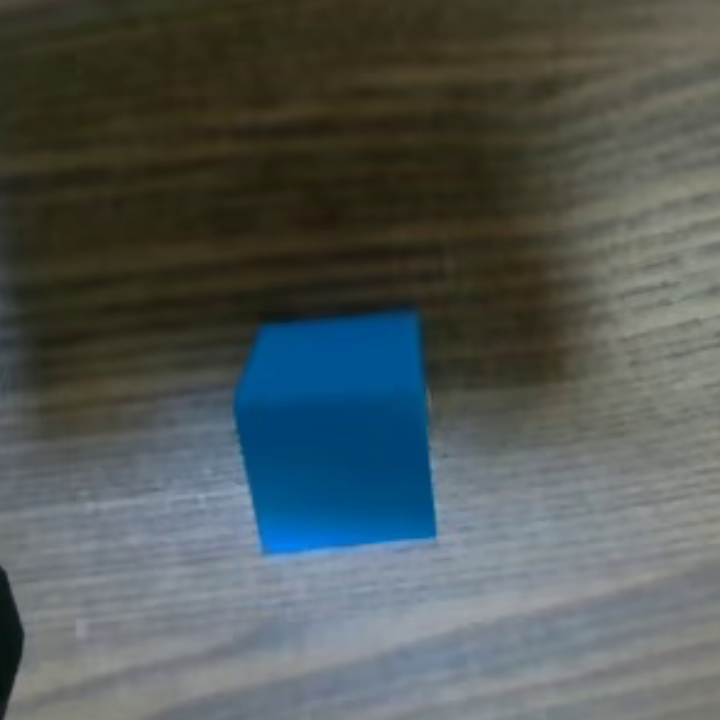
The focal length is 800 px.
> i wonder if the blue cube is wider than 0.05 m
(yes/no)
No
